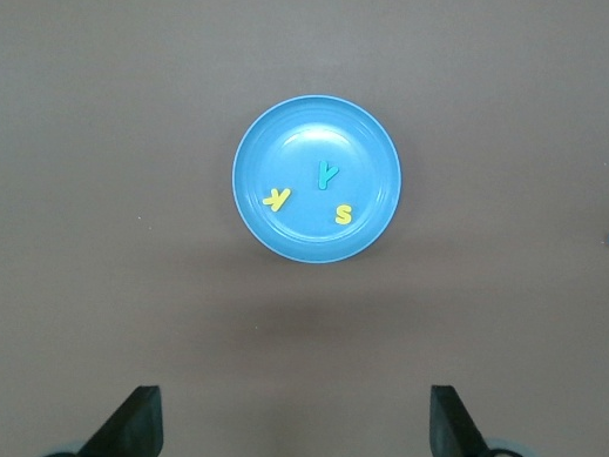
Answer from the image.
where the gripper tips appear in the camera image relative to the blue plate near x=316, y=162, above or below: below
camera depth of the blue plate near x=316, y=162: 551 mm
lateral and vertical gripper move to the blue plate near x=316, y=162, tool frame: 3 mm left, then 101 mm up
